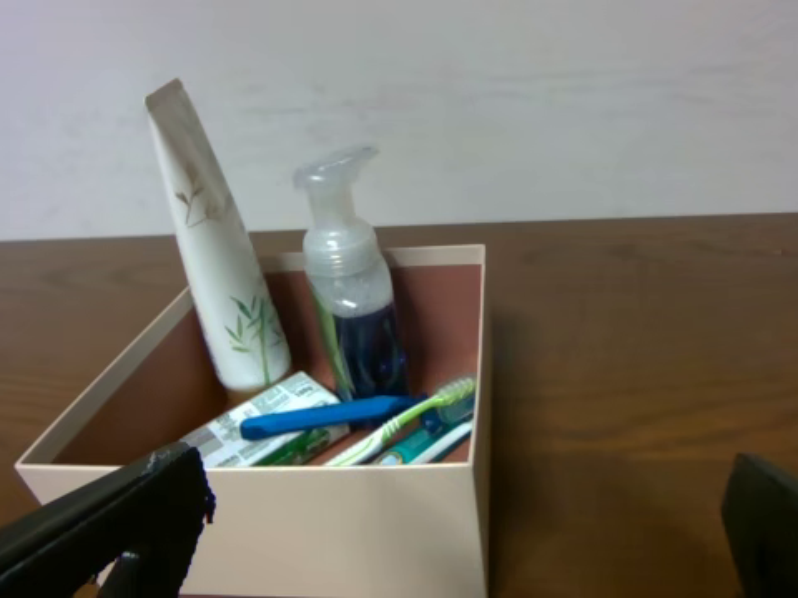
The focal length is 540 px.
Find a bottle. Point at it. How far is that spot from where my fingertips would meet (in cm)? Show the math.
Where the fingertips would meet: at (456, 494), depth ~ 9.5 cm
Bottle: at (346, 266), depth ~ 29.1 cm
Forward = object depth - fingertip depth = 29.1 - 9.5 = 19.6 cm
Right of the fingertips ~ -5.9 cm
Down from the fingertips ~ -5.1 cm
Straight-line distance = sqrt(forward**2 + right**2 + down**2) = sqrt(19.6**2 + (-5.9)**2 + (-5.1)**2) = 21.1 cm
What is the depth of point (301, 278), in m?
0.369
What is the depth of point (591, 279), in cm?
49.1
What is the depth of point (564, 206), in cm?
59.1
